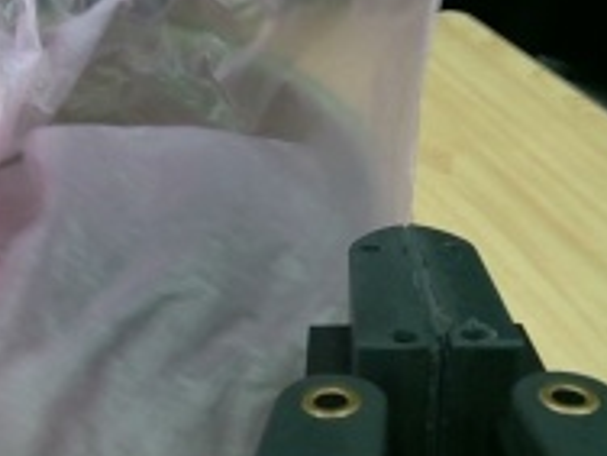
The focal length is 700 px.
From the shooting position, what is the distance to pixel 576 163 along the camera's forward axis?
0.543m

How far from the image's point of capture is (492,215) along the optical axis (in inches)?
19.26

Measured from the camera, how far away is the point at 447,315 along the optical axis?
8.7 cm

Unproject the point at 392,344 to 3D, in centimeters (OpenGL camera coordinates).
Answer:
(1.0, -1.3, -8.0)

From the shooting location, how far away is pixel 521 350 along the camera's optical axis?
79 mm

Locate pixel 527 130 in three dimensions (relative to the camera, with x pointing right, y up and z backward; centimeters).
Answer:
(18.8, 8.1, -57.7)

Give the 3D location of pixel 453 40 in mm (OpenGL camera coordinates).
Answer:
(153, 190, -705)

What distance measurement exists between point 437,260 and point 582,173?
1.529ft

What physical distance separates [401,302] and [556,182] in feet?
1.539

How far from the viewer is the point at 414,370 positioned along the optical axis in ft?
0.259

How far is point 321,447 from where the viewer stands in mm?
63

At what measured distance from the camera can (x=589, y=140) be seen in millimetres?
568

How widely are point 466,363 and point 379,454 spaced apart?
2.1cm

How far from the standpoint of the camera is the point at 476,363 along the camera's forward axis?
0.078 m

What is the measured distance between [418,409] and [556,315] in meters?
0.370

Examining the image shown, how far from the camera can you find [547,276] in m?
0.445
